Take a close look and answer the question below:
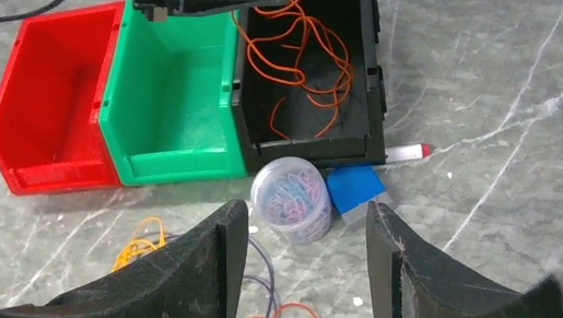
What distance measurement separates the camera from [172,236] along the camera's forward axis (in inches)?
17.58

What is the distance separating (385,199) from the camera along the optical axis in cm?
38.3

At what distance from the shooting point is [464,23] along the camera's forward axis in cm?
45.4

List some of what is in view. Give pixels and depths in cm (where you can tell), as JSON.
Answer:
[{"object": "dark purple strand", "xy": [271, 291]}, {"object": "blue block", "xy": [353, 188], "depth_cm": 39.1}, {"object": "red-capped pen", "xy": [405, 153], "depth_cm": 40.5}, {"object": "red bin", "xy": [55, 103], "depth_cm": 53.6}, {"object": "green bin", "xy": [169, 103], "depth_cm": 51.1}]

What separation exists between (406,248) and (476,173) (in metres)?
0.322

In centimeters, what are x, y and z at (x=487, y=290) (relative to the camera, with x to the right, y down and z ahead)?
(3.3, 2.1, 7.4)

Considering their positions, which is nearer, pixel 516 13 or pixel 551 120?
pixel 551 120

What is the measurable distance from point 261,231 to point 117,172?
0.472ft

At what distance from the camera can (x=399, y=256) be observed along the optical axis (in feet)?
0.308

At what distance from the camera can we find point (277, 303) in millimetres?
392

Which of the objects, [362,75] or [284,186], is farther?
[362,75]

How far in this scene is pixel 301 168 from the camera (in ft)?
1.240

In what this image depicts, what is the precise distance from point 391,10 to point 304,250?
0.265m

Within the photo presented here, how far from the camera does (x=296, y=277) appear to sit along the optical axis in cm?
39.7

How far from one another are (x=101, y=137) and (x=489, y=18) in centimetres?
38.2

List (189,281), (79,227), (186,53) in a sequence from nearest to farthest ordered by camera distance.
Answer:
(189,281) → (79,227) → (186,53)

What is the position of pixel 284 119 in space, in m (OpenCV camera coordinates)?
(0.004, -0.038, 0.461)

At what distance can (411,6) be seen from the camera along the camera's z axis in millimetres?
481
